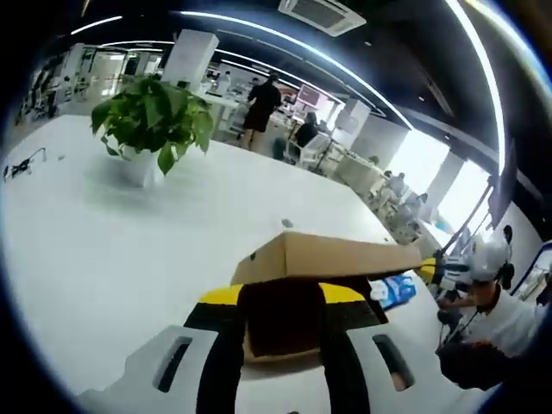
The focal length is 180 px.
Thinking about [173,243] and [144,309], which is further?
[173,243]

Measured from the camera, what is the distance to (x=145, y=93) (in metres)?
0.243

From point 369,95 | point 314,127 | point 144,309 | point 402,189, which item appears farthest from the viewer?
point 369,95

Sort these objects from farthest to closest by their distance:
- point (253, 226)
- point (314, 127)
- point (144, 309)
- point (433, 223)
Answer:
point (433, 223)
point (314, 127)
point (253, 226)
point (144, 309)

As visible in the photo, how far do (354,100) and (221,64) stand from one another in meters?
4.908

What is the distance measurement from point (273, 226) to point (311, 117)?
2.683 meters

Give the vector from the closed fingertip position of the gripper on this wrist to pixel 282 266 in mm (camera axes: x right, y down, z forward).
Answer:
(2, 0, 21)

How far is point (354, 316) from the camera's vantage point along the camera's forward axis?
6.0cm

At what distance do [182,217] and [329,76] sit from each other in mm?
5903

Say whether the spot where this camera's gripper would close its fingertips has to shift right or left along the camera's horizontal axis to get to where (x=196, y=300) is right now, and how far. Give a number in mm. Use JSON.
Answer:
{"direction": "left", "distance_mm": 152}

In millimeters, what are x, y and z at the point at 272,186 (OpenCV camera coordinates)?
(-40, -80, 760)

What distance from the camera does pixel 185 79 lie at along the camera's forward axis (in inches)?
138.12

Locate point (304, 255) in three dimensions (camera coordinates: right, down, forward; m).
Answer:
(0.019, 0.044, 0.155)

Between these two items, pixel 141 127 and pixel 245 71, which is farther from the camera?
pixel 245 71

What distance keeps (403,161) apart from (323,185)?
502.9 centimetres

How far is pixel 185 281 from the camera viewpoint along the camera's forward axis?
28.6 centimetres

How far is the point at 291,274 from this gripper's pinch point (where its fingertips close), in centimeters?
1.9

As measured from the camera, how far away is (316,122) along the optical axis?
2.790 meters

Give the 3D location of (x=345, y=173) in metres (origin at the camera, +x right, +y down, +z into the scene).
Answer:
(1.602, -0.818, 4.407)

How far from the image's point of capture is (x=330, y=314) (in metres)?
0.064

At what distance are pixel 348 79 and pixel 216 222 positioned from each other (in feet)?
18.178

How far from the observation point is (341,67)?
3.174 metres

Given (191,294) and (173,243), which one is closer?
(191,294)

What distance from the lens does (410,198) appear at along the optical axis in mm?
3513

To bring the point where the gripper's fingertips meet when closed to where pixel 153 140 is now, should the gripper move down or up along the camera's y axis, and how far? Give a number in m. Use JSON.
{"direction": "up", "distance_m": 0.204}

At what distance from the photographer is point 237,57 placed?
4523 mm

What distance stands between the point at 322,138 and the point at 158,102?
2.750m
